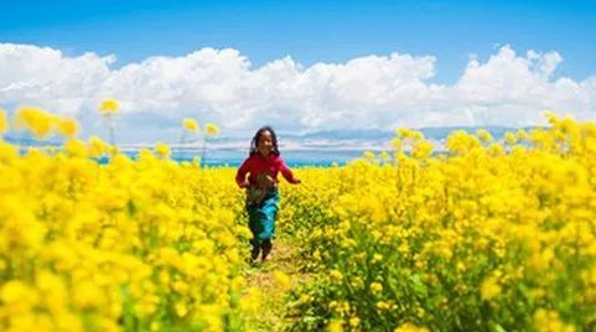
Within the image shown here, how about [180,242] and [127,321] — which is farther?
[180,242]

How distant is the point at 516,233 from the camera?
4080 mm

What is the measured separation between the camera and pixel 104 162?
213 inches

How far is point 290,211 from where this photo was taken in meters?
15.5

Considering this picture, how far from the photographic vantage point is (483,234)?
467cm

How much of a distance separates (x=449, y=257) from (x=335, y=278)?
2.62m

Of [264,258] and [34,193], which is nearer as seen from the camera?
[34,193]

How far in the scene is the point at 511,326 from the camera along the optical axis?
14.5 feet

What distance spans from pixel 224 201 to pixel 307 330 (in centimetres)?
625

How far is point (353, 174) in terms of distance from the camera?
36.2 feet

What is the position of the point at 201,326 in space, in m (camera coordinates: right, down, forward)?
(-0.55, 0.91, 4.15)

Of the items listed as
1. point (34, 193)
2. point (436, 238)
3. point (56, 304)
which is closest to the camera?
point (56, 304)

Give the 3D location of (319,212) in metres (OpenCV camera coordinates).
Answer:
(0.42, 0.92, 14.55)

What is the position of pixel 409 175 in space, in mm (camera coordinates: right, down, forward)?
(1177, 98, 7791)

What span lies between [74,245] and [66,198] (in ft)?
3.92

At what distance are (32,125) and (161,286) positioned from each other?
1285mm

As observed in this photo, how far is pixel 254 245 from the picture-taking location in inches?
457

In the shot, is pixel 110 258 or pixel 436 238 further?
pixel 436 238

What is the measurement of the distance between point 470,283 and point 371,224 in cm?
236

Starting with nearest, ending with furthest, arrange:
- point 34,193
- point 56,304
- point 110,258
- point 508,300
point 56,304 < point 110,258 < point 34,193 < point 508,300

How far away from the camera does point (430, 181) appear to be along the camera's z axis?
709 centimetres

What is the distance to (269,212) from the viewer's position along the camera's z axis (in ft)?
37.4

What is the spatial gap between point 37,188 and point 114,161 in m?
1.45
